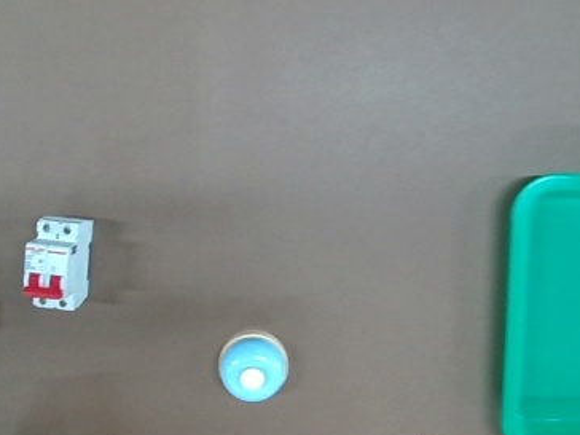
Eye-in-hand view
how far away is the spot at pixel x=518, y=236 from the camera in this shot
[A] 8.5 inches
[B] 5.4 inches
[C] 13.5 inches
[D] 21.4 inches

D

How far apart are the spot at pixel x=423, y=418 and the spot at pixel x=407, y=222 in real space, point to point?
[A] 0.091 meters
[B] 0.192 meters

B

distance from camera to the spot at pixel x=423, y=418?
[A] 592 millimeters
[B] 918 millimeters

A

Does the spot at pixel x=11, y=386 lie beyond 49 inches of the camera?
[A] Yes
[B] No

B

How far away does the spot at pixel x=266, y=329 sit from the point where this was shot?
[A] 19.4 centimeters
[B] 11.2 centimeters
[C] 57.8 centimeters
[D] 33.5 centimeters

C

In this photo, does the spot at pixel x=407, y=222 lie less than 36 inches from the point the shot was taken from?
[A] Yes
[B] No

A

